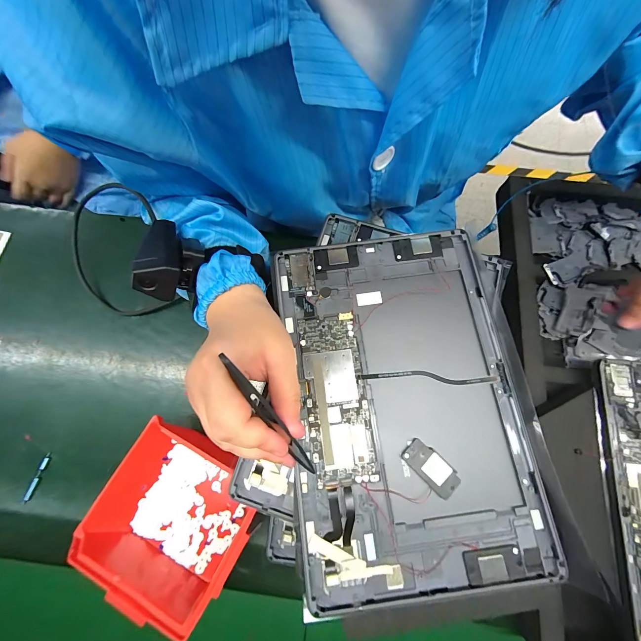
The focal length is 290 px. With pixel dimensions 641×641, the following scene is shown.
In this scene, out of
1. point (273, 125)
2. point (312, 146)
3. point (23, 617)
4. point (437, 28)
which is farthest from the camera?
point (23, 617)

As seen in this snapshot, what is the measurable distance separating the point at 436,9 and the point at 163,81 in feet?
0.487

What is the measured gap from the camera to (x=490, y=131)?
0.772 ft

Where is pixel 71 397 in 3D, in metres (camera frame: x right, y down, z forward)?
(-0.282, 0.088, 0.328)

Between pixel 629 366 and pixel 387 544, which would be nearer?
pixel 387 544

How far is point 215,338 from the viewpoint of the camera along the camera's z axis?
17.2cm

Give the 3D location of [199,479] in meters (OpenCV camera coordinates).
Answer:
(-0.126, 0.165, 0.301)

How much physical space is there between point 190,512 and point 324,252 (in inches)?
11.45

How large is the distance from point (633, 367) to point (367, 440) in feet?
0.870

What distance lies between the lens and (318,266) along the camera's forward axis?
0.246 m

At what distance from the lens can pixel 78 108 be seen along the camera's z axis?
166 millimetres

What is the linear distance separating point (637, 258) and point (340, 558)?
45.6cm

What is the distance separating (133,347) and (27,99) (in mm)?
246

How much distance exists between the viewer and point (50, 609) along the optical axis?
269mm

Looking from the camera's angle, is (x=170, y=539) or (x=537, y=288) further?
(x=537, y=288)

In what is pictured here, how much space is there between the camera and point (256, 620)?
291mm

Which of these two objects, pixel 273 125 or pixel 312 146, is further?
pixel 312 146

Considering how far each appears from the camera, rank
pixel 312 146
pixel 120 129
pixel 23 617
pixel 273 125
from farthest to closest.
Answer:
pixel 23 617 → pixel 312 146 → pixel 273 125 → pixel 120 129

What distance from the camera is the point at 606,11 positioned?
0.559 feet

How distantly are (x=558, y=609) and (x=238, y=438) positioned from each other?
32.4 cm

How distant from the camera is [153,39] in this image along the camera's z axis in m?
0.153

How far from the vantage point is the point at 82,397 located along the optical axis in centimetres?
32.8

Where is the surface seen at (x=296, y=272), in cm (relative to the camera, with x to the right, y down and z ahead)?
(-2.0, -4.1, 24.6)
